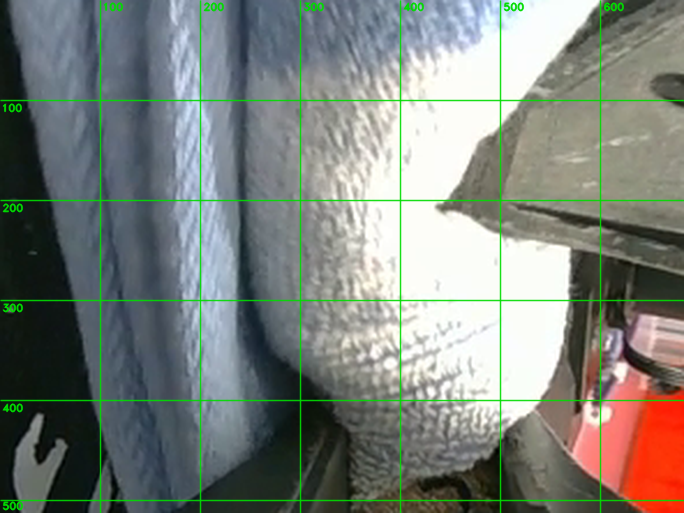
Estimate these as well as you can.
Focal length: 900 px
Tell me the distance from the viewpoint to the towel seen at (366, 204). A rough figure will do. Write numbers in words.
Ninety-nine millimetres.

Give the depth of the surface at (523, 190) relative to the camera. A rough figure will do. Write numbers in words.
One hundred eighteen millimetres.

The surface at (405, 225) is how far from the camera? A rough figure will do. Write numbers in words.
One hundred three millimetres.

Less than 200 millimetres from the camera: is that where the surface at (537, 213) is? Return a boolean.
True

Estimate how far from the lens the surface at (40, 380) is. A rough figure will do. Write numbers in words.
One hundred two millimetres.

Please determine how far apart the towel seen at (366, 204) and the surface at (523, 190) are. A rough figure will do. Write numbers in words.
Twenty-nine millimetres.

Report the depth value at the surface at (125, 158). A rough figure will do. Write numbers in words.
Ninety-two millimetres.

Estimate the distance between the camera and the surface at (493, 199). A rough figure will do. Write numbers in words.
One hundred fifteen millimetres.

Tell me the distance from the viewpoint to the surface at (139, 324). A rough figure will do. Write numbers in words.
One hundred two millimetres.

